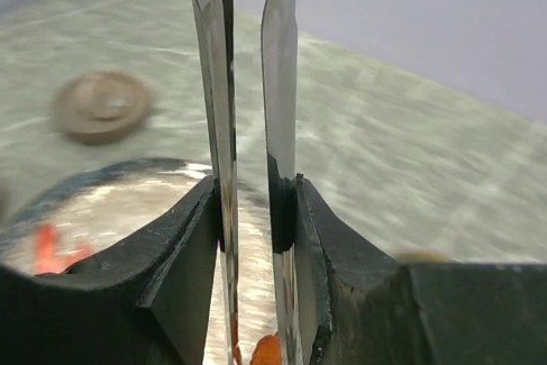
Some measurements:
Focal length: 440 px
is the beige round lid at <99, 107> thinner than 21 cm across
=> Yes
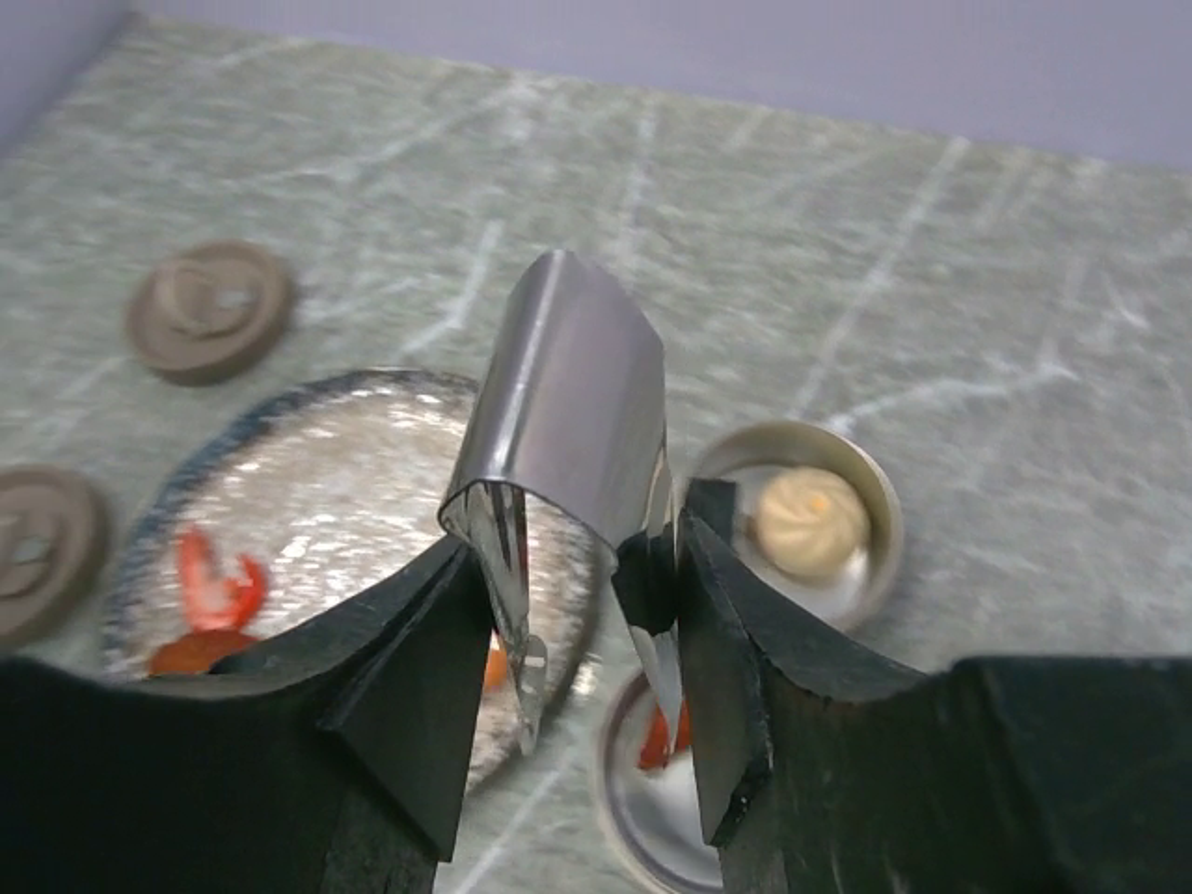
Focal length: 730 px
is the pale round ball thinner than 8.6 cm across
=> Yes
